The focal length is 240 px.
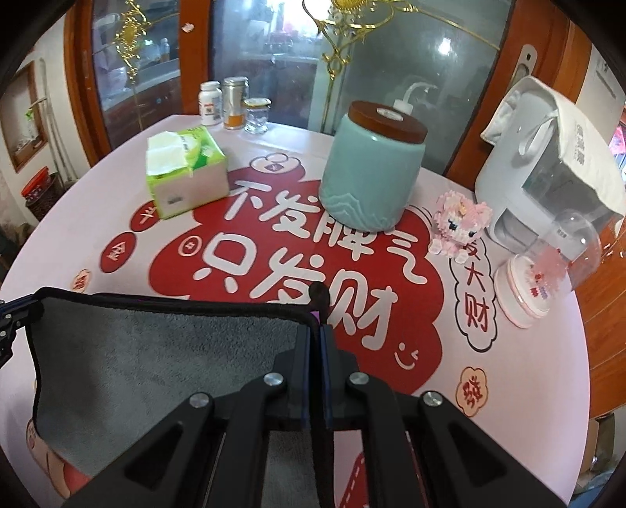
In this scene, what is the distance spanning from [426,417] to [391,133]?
8.86 inches

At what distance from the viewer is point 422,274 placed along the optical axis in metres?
0.267

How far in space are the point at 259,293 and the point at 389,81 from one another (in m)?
0.479

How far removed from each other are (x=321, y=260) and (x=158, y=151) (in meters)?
0.256

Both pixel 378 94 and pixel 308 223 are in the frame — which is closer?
pixel 308 223

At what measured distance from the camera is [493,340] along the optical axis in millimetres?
227

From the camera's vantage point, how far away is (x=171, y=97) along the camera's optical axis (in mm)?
1043

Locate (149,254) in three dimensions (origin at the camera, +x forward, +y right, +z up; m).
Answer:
(0.231, -0.191, 0.017)

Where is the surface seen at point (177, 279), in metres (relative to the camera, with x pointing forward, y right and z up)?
(0.220, -0.142, -0.011)

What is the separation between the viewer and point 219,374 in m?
0.168

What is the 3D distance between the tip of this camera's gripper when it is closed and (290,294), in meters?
0.105

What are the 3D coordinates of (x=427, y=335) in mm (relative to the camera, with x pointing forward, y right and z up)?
(223, 118, -70)

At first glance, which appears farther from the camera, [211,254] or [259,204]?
[259,204]

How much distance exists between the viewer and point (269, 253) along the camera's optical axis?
0.254 m

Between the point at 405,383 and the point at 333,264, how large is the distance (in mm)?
144

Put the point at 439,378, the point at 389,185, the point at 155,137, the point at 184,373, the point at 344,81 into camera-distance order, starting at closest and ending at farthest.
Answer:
the point at 184,373 < the point at 439,378 < the point at 389,185 < the point at 155,137 < the point at 344,81

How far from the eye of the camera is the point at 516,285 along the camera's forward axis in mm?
230

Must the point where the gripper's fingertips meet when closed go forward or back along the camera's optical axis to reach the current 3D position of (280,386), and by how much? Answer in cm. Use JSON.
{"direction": "back", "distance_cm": 6.0}

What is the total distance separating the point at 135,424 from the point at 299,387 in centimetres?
18.3

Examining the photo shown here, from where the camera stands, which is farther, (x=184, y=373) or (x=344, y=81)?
(x=344, y=81)

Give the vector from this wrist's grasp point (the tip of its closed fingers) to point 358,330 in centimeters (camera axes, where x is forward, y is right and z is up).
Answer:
(8.9, 4.1, -2.2)

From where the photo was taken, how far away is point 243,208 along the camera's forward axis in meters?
0.289

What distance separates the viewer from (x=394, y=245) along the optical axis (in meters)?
0.287

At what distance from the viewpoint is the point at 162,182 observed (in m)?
0.221

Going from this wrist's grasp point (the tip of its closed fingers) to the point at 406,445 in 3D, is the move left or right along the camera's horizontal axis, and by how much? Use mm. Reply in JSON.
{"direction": "right", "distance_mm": 21}

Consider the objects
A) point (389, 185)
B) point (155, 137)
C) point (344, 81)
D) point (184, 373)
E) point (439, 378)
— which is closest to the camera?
point (184, 373)

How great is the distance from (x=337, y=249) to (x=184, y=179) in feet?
0.652
